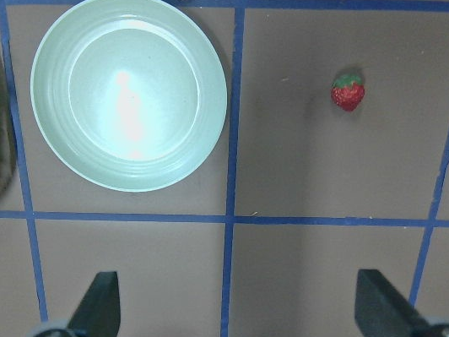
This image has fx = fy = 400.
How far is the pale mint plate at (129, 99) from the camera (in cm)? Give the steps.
Real span ≈ 19.7 cm
Edges: (30, 92), (226, 92)
Span in pixels = 226 - 30 = 196 px
Depth = focal length · real span / span in pixels = 400 · 19.7 / 196 = 40.2 cm
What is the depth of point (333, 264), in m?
0.49
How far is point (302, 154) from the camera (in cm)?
44.3
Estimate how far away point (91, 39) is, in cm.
39.3
